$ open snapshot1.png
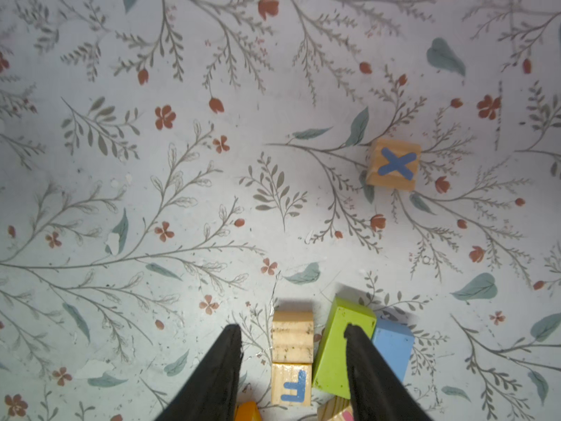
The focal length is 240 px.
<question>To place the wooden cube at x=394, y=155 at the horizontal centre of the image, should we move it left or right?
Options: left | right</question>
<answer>left</answer>
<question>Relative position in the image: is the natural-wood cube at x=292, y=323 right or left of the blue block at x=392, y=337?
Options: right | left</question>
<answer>left</answer>
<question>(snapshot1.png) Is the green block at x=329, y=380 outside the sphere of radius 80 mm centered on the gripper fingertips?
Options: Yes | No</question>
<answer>Yes</answer>
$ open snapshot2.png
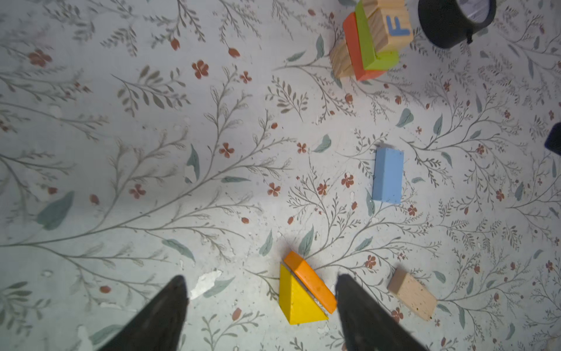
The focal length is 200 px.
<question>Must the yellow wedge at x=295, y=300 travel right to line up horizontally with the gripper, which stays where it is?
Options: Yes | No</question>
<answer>No</answer>
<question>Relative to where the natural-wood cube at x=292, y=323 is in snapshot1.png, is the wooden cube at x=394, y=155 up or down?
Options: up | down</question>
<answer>up</answer>
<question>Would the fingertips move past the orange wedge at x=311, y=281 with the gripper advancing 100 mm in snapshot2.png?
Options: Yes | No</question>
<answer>Yes</answer>
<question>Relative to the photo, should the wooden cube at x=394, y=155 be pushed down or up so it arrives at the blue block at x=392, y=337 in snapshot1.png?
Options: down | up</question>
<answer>down</answer>
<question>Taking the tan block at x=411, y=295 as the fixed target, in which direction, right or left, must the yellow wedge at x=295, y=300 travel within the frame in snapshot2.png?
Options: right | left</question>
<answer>right</answer>
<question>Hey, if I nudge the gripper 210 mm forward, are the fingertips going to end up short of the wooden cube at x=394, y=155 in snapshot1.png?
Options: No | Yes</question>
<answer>No</answer>
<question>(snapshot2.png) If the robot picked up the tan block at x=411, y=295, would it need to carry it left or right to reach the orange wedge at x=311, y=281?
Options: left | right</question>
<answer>left</answer>
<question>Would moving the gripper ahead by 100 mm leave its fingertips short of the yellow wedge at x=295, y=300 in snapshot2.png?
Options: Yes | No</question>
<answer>No</answer>
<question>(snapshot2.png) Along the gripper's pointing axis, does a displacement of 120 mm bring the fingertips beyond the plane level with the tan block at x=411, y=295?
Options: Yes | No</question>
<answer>Yes</answer>
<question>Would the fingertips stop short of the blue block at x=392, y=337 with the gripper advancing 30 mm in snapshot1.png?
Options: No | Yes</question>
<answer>Yes</answer>
